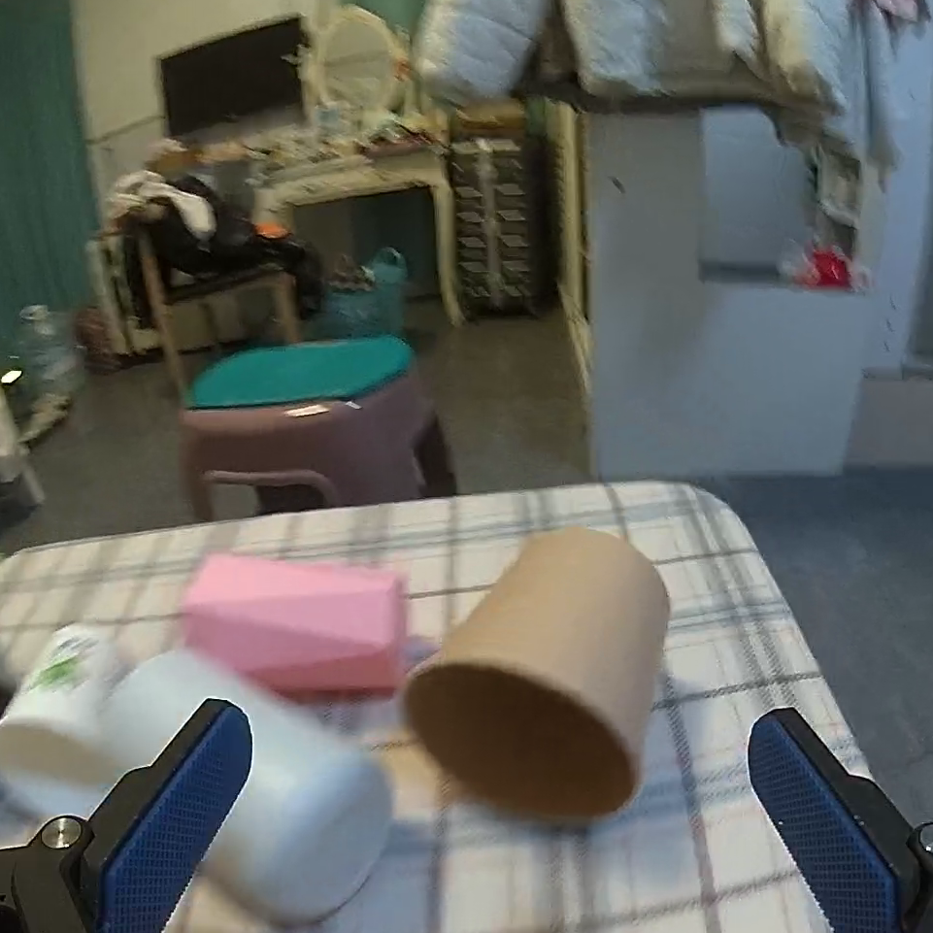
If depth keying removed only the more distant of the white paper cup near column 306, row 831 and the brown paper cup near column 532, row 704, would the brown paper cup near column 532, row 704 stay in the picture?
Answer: No.
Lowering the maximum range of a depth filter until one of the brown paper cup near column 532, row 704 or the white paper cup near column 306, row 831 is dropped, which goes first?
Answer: The brown paper cup.
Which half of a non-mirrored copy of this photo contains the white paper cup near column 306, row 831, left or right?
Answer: Left.
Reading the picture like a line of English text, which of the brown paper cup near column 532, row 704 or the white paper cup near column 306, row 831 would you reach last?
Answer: The brown paper cup.
